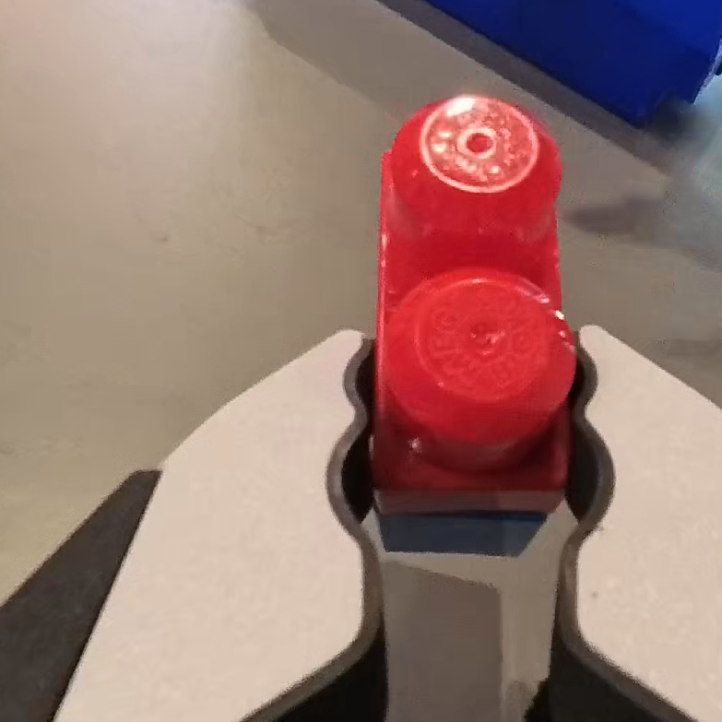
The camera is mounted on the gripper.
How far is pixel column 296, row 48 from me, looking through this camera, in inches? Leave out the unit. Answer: 14.2
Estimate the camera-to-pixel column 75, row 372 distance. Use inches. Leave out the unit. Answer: 8.5
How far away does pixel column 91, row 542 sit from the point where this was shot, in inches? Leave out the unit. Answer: 3.4
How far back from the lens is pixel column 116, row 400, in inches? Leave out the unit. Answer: 8.3
